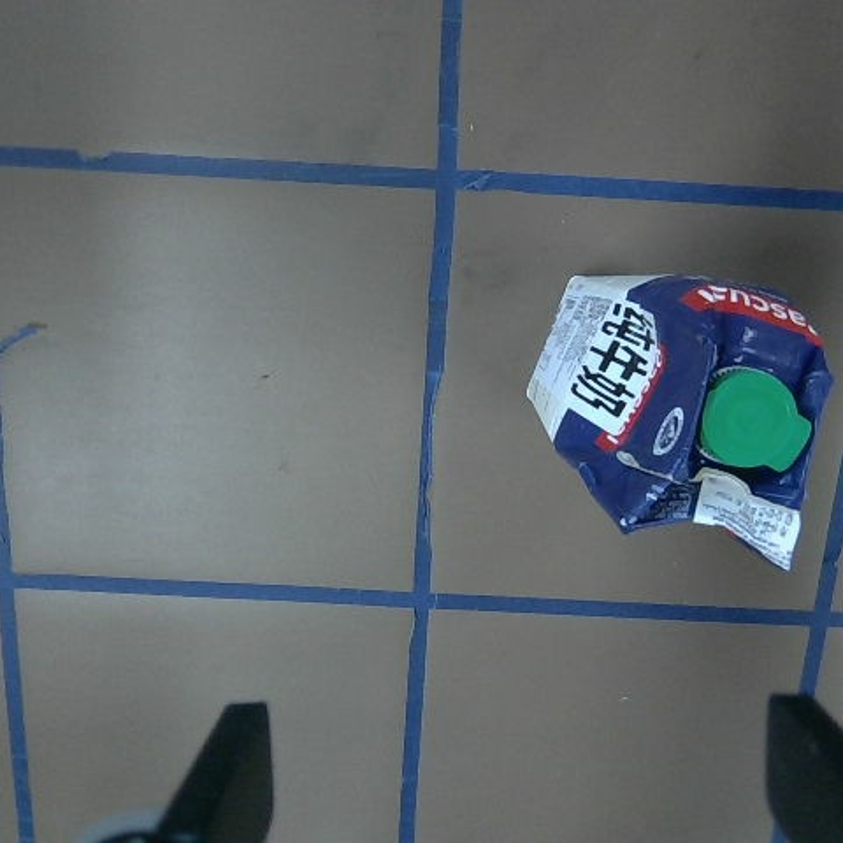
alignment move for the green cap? 8.3 centimetres to the right, 4.5 centimetres up
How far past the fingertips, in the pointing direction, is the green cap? 10.4 centimetres
